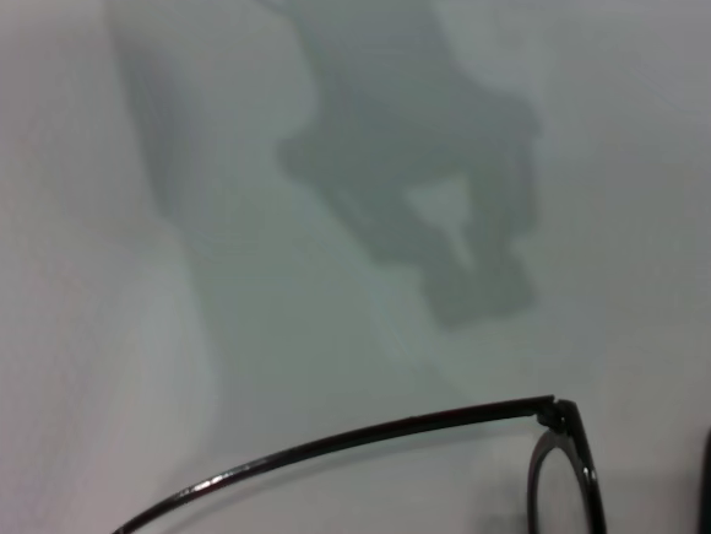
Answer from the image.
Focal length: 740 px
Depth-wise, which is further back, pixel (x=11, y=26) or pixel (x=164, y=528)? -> Pixel (x=11, y=26) is more distant.
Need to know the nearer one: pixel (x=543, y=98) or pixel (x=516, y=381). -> Looks like pixel (x=516, y=381).
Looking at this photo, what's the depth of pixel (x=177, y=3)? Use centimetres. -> It's 27.2 cm away.
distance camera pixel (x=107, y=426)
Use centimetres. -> 21.7 cm from the camera.
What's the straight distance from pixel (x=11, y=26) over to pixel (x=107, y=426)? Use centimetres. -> Around 14.0 cm.
